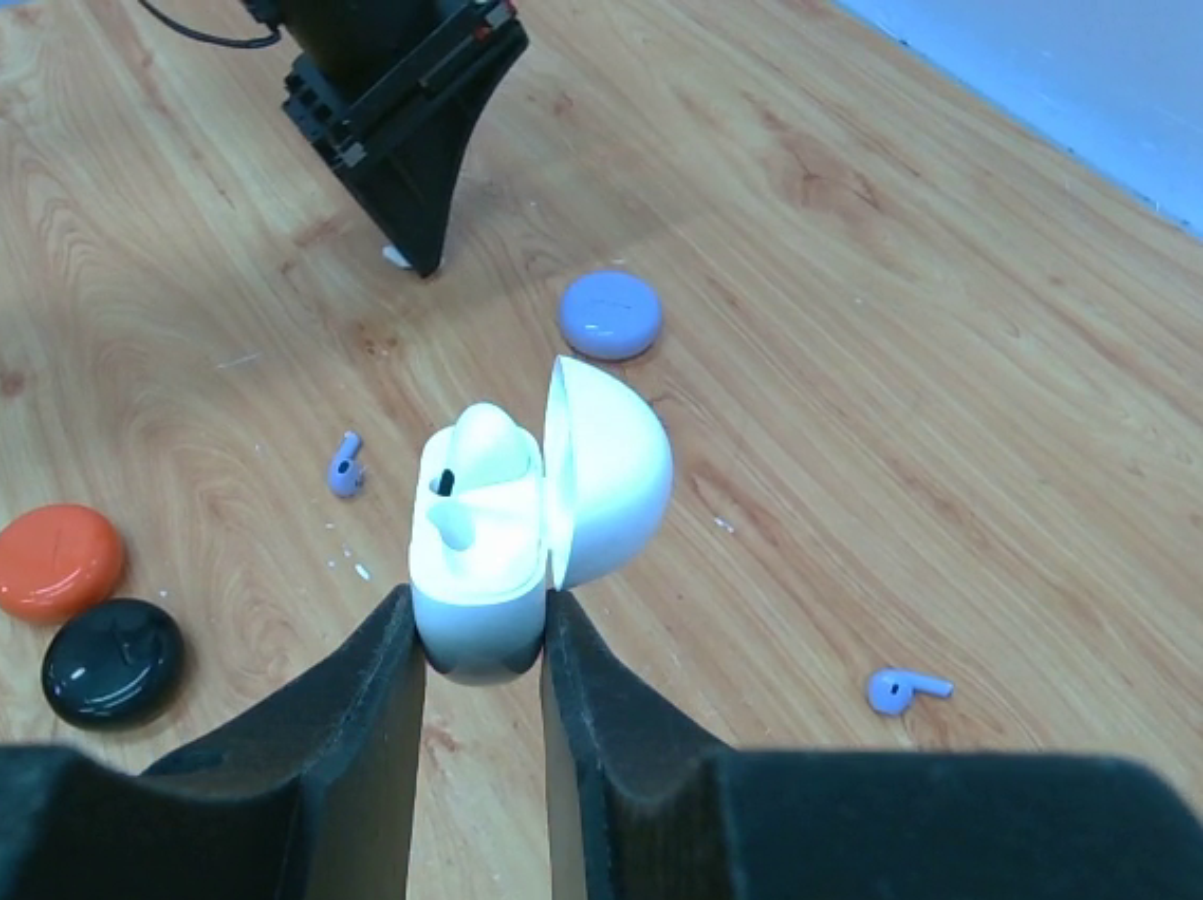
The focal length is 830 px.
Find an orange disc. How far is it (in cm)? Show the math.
Position in the image: (53, 565)
Opposite edges: (54, 505), (54, 622)
Apparent span = 622 - 505 = 117 px
Physical span: about 4.7 cm
Depth = focal length * physical span / apparent span = 830 * 4.7 / 117 = 33.3 cm
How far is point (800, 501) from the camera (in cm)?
35.7
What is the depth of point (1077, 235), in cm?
45.9
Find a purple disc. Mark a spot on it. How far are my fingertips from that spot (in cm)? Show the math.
Where the fingertips would meet: pixel (484, 610), depth: about 14.9 cm
Purple disc: pixel (607, 307), depth: about 38.9 cm
Ahead = object depth - fingertip depth = 38.9 - 14.9 = 24.0 cm
Right of the fingertips: about 4.8 cm
Down from the fingertips: about -11.1 cm
Distance = sqrt(ahead^2 + right^2 + down^2) = sqrt(24.0^2 + 4.8^2 + (-11.1)^2) = 26.9 cm
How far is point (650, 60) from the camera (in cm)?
54.3
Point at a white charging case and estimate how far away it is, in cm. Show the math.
Position in the image: (529, 522)
Opposite edges: (415, 619), (634, 392)
Apparent span = sqrt((634 - 415)^2 + (619 - 392)^2) = 315 px
Physical span: about 4.8 cm
Depth = focal length * physical span / apparent span = 830 * 4.8 / 315 = 12.6 cm
